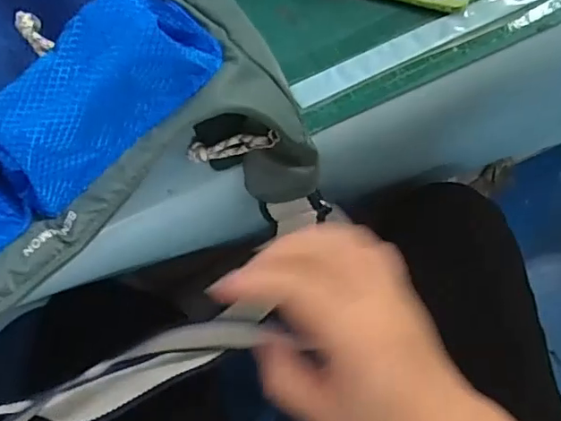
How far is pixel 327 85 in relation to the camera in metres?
0.355

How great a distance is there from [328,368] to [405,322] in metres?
0.048

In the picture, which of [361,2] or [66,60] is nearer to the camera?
[66,60]

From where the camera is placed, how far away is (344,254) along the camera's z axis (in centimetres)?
26.8

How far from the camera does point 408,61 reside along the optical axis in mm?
356

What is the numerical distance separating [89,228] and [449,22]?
0.268 m

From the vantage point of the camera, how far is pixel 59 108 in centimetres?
27.6

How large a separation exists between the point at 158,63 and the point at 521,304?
14.80 inches

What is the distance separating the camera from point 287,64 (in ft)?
1.185

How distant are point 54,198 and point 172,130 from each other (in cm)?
7.4

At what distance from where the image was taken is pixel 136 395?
0.404 meters

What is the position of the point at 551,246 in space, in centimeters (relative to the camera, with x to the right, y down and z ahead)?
(56.9, 7.6, 110.7)

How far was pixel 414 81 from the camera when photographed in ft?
1.156

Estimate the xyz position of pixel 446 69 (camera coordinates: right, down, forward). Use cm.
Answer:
(11.1, -9.4, 35.6)

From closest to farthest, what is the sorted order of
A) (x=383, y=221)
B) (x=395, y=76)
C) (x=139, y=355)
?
(x=395, y=76), (x=139, y=355), (x=383, y=221)

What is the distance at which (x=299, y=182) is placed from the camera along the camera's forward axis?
1.082 feet

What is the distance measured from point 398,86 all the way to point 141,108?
166 millimetres

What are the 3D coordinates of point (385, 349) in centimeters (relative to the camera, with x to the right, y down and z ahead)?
(4.9, 6.5, 24.6)

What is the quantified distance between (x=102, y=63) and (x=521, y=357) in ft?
1.372

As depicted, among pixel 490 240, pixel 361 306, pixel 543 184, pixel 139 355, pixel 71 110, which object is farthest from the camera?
pixel 543 184

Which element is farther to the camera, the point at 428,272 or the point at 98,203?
the point at 428,272

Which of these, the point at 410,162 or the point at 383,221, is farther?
the point at 383,221

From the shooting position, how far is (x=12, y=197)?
0.962 ft
